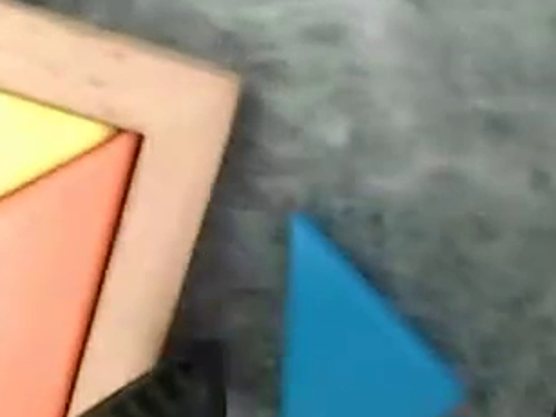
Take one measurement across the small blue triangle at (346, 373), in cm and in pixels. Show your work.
Actual size ≈ 2.6 cm
Edges: (280, 370), (459, 380)
Size in pixels = √((459 − 280)² + (380 − 370)²) = 179 px
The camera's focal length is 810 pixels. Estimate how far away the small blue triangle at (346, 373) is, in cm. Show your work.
Depth = focal length × actual size ÷ size in pixels = 810 × 2.6 ÷ 179 = 11.8 cm
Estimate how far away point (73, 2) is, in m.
0.11
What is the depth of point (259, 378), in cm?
12.4
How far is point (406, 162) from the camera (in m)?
0.11
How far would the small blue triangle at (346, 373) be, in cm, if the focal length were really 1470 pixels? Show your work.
Depth = focal length × actual size ÷ size in pixels = 1470 × 2.6 ÷ 179 = 21.4 cm
